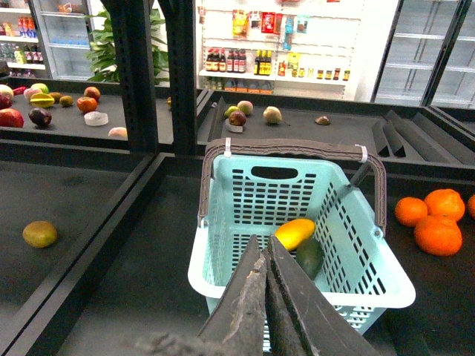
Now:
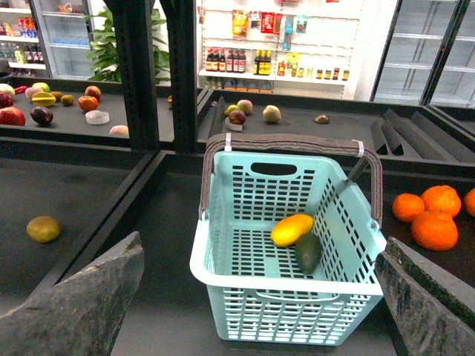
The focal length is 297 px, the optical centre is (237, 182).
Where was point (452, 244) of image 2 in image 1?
[456, 249]
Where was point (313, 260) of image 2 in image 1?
[315, 266]
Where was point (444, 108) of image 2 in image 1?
[446, 109]
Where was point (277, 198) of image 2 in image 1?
[277, 202]
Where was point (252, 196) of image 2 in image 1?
[252, 201]
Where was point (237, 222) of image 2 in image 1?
[237, 227]
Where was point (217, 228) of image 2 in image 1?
[217, 233]
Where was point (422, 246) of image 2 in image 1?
[426, 251]
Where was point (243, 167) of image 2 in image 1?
[243, 171]
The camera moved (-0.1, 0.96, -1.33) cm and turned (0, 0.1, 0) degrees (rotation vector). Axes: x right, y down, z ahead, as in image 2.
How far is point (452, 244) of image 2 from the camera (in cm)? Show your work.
Match in image 1: (456, 249)
Lens distortion: small
Corrected for the turn = (456, 249) rotated by (0, -0.1, 0) degrees = (455, 249)
Shift in y = 249 - 244 = 5 px, too small to triangulate
Depth ~ 69.2 cm
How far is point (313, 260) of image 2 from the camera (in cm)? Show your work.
Match in image 1: (315, 266)
Lens distortion: small
Corrected for the turn = (315, 266) rotated by (0, -0.1, 0) degrees = (314, 266)
Shift in y = 266 - 260 = 6 px, too small to triangulate
Depth ~ 60.9 cm
